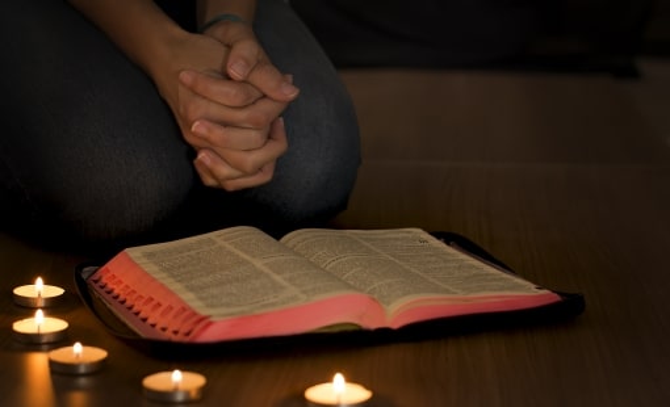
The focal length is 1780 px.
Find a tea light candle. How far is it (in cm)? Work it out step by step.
Pixel: (174, 386)
Endpoints: (142, 386), (204, 386)
Span in the image = 204 - 142 = 62 px
Actual span ≈ 3.8 cm
Depth = focal length · actual span / span in the image = 1780 · 3.8 / 62 = 109.1 cm
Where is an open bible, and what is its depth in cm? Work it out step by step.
Pixel: (304, 285)
Endpoints: (91, 289), (556, 293)
Span in the image = √((556 - 91)² + (293 - 289)²) = 465 px
Actual span ≈ 31.7 cm
Depth = focal length · actual span / span in the image = 1780 · 31.7 / 465 = 121.3 cm
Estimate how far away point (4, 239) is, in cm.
151.0
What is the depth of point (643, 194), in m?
1.754
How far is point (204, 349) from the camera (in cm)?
115.3
